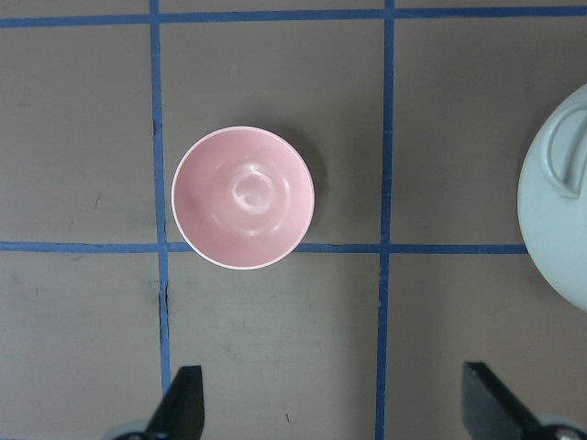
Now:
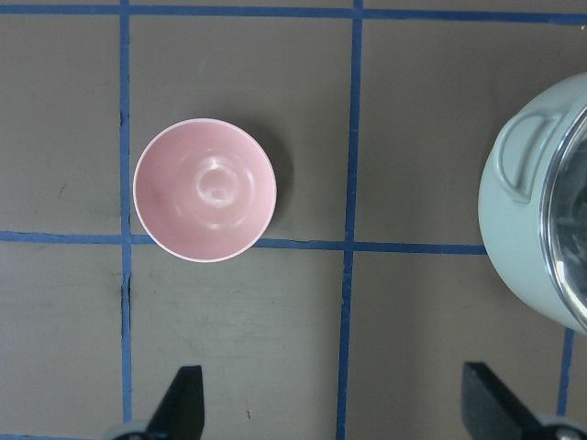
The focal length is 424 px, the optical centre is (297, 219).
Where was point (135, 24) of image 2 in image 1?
[165, 32]
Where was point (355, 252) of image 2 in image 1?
[391, 254]
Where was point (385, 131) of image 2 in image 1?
[420, 132]
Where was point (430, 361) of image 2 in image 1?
hidden
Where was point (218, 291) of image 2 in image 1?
[255, 297]
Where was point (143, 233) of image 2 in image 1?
[180, 240]
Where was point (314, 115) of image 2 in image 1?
[347, 117]
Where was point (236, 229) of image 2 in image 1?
[272, 235]
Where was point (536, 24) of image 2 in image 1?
[572, 18]
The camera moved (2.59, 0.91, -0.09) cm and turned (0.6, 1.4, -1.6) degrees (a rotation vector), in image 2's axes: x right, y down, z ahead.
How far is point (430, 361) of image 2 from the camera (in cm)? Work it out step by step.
Same point in image 1: hidden, so can't triangulate
Estimated depth ≈ 46.0 cm
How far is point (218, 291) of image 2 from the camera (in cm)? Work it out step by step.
Same point in image 1: (255, 297)
Lens distortion: small
Without the rotation = (255, 297) rotated by (-0.6, -1.4, 1.6) degrees = (242, 300)
Disparity in x = 242 − 218 = 24 px
Pixels from centre = 242 − 297 = -55 px
Depth = (focal length × move right − pixels from centre × move ahead) ÷ disparity = (424 × 2.59 − (-55) × (-0.09)) ÷ 24 = (1098.16 − 4.95) ÷ 24 = 1093.21 ÷ 24 = 45.6 cm
